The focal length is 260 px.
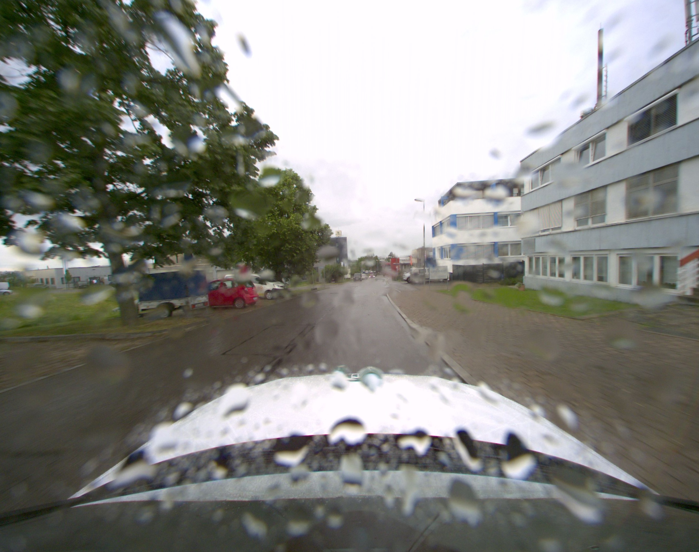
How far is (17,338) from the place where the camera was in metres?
6.98

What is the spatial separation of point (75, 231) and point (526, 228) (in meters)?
25.8

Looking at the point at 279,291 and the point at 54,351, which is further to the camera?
the point at 279,291

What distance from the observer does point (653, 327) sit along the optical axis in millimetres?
5339

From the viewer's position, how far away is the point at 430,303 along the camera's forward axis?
11.9 meters

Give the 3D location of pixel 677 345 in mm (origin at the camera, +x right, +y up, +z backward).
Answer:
(5400, -1166, -4367)

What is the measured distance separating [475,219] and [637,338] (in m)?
26.2

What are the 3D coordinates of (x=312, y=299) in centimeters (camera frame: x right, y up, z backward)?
(-262, -157, -1652)

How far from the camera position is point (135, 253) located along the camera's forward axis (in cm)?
816

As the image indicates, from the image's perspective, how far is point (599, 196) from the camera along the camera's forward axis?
1370 centimetres

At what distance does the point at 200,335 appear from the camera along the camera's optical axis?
22.5 feet

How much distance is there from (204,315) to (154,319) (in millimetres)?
1781

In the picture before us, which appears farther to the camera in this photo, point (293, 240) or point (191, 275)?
point (293, 240)

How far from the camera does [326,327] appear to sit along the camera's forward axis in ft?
25.3

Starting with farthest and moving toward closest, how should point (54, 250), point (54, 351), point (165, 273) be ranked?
point (165, 273), point (54, 250), point (54, 351)

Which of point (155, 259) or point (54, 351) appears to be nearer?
point (54, 351)

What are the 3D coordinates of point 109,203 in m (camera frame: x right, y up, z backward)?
(-7.70, 2.21, -8.22)

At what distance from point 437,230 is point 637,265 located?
84.0ft

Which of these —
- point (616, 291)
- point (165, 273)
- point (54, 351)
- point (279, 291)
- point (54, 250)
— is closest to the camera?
point (54, 351)

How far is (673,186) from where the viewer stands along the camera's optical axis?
1025 cm

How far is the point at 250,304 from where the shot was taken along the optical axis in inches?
564

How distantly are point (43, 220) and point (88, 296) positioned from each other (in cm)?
5077

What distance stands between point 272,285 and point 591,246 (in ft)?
62.2
